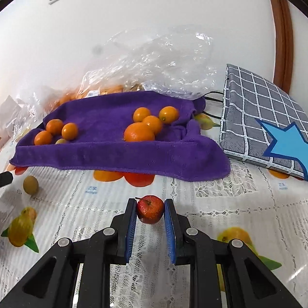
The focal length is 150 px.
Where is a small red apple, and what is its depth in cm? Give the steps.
Position in the image: (150, 209)
Endpoints: (150, 195), (150, 224)
Apparent span = 224 - 195 = 29 px
True span ~ 2.3 cm
Distance from the camera = focal length * true span / apparent span = 150 * 2.3 / 29 = 11.9 cm
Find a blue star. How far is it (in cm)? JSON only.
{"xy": [276, 136], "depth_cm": 18.4}
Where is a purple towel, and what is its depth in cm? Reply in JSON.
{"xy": [121, 155], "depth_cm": 17.7}
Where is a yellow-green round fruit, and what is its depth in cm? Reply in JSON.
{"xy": [30, 184], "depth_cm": 16.3}
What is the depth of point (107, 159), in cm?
18.4
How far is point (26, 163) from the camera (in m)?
0.22
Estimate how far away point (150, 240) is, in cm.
12.4
